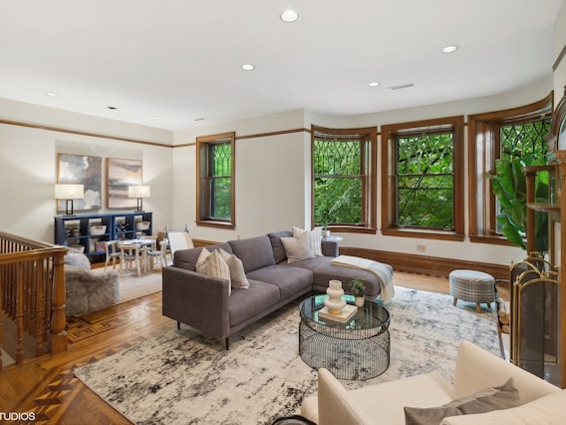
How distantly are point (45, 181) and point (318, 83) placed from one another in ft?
15.8

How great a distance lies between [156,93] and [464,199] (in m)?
4.98

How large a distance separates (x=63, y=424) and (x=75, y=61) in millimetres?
3522

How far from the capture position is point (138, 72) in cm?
373

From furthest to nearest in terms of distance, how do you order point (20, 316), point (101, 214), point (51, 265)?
point (101, 214), point (51, 265), point (20, 316)

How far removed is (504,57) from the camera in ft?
11.3

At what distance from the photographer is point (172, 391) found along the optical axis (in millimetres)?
2097

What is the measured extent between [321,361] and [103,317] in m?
2.45

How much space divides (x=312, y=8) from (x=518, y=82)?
3326 mm

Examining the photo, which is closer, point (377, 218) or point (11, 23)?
point (11, 23)

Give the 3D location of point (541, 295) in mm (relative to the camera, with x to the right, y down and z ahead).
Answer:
(1544, 498, 1899)

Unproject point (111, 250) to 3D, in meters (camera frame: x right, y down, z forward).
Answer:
(-3.26, 0.73, 5.73)

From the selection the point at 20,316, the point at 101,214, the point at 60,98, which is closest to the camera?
the point at 20,316

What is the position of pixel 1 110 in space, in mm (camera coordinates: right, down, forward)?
(-4404, -1598, 4660)

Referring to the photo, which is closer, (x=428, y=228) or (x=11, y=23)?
(x=11, y=23)

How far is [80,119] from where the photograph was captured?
18.3 ft

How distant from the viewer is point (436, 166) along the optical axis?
522 centimetres

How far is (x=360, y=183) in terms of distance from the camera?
5.79 m

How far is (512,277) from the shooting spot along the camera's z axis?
2.24 m

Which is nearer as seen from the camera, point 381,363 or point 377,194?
point 381,363

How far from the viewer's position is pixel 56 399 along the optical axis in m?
1.99

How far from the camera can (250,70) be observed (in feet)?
12.1

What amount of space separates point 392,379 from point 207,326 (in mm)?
1520
